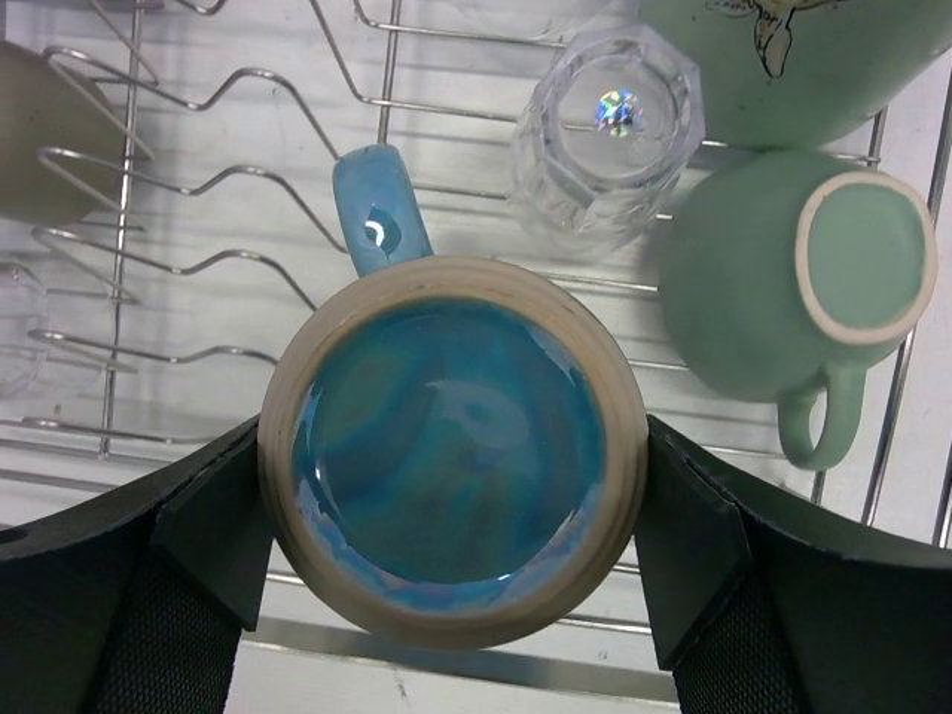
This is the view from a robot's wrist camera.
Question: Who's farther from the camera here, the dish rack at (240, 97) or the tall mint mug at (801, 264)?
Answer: dish rack

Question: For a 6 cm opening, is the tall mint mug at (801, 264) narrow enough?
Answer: nope

